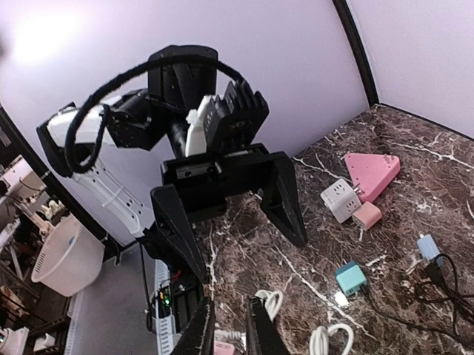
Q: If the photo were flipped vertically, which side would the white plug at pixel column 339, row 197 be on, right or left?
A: right
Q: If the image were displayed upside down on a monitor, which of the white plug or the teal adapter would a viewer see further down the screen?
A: the white plug
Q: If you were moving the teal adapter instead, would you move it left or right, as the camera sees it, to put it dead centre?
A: left
